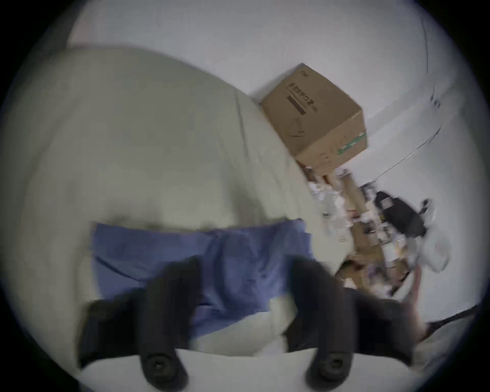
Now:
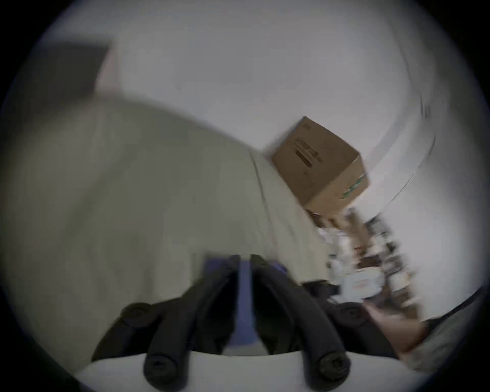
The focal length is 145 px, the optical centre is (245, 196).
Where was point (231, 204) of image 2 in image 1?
[195, 142]
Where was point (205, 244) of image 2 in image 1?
[149, 188]
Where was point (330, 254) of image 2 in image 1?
[321, 213]
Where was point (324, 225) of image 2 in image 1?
[315, 180]
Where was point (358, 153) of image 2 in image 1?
[360, 108]
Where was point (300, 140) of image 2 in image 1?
[294, 86]
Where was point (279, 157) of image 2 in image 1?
[269, 102]
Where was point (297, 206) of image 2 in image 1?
[287, 156]
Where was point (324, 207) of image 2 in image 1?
[316, 161]
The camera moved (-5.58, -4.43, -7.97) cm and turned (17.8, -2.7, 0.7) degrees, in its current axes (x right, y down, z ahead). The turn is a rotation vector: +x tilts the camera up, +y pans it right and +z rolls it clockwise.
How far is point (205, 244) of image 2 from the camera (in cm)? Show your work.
Match in image 1: (149, 188)
Lens distortion: too large to triangulate
Estimated depth ≈ 26.6 cm
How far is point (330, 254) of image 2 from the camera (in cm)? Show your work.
Match in image 1: (321, 213)
Lens distortion: too large to triangulate
Estimated depth ≈ 66.8 cm
